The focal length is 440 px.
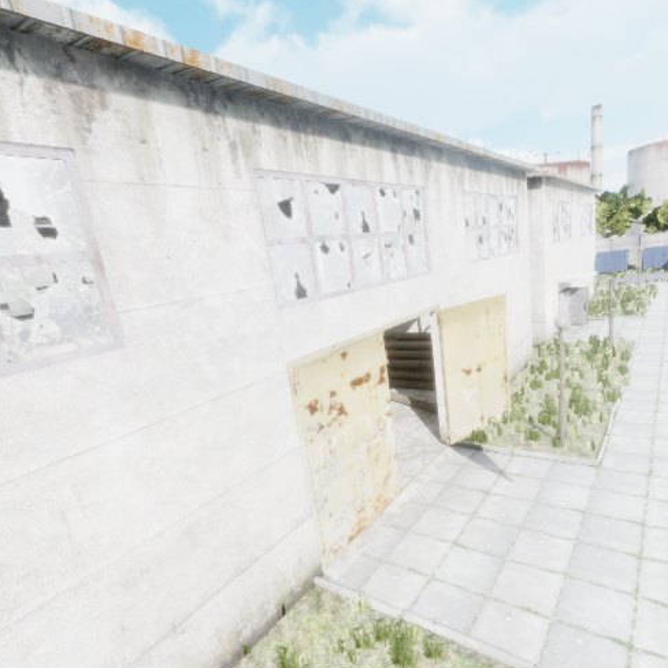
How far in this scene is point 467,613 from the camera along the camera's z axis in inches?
251

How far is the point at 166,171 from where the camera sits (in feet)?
18.5

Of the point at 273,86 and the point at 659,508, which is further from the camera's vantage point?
the point at 659,508

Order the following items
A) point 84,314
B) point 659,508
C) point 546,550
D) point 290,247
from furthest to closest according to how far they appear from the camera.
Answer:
1. point 290,247
2. point 84,314
3. point 659,508
4. point 546,550

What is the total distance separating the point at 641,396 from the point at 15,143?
1633cm

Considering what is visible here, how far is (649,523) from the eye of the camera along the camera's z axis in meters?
7.67

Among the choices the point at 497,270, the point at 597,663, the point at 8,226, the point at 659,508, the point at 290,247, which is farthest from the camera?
the point at 290,247

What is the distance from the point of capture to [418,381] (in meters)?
17.3

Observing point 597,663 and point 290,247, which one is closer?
point 597,663

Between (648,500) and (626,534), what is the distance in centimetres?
139

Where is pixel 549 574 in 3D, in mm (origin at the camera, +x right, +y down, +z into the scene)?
(3647, 4064, 6878)

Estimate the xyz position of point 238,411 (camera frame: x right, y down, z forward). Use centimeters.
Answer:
(-136, 114, 638)

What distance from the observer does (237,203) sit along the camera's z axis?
6448 mm

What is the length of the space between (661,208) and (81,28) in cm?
6112

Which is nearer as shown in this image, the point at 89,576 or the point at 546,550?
the point at 89,576

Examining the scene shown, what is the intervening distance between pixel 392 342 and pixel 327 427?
10.9 metres

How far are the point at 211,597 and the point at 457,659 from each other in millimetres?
3539

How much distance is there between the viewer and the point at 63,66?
15.7ft

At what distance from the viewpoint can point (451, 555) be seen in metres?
7.74

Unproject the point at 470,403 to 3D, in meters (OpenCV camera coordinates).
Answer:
(3.94, 2.01, 12.26)

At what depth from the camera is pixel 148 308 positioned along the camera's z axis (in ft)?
17.7

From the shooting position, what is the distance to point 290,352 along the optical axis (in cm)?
722

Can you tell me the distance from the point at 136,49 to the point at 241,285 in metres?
2.81
